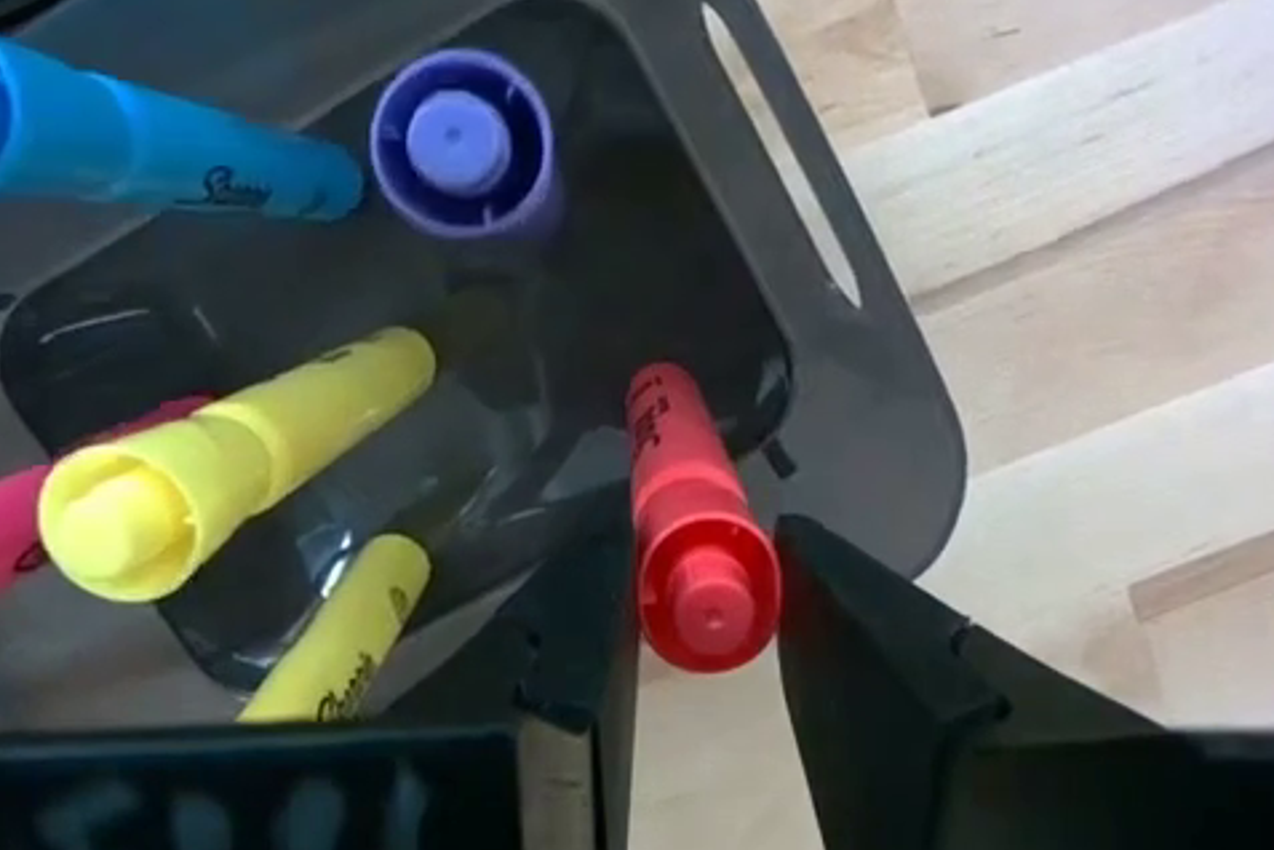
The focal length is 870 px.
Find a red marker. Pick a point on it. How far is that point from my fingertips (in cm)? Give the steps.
Where the fingertips would meet: at (718, 550), depth ~ 11.0 cm
Red marker: at (685, 511), depth ~ 10.1 cm
Forward = object depth - fingertip depth = 10.1 - 11.0 = -0.9 cm
Right of the fingertips ~ -0.5 cm
Down from the fingertips ~ -0.6 cm
Straight-line distance = sqrt(forward**2 + right**2 + down**2) = sqrt((-0.9)**2 + (-0.5)**2 + (-0.6)**2) = 1.2 cm
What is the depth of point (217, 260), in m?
0.208
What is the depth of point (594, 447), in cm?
21.8
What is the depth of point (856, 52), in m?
0.201
